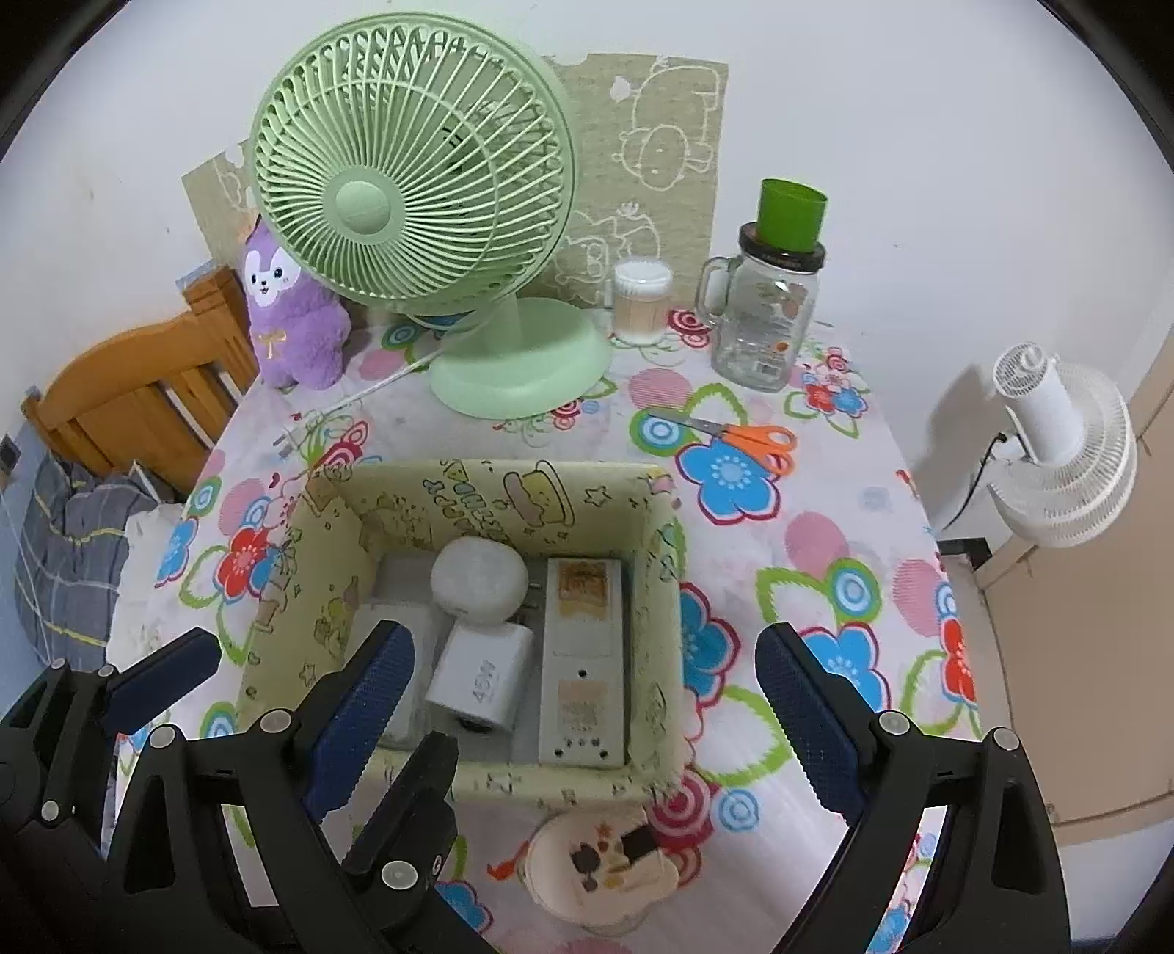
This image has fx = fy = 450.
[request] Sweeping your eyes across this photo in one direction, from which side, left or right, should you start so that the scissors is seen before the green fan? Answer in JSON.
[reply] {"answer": "right"}
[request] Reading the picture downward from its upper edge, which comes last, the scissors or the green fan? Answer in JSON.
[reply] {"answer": "the scissors"}
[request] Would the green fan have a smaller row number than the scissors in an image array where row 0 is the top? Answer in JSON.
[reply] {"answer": "yes"}
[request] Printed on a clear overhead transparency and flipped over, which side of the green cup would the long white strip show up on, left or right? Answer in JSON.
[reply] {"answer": "right"}
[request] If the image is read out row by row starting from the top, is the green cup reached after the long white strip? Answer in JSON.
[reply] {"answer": "no"}
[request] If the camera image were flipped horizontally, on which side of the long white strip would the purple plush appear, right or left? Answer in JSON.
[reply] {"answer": "right"}
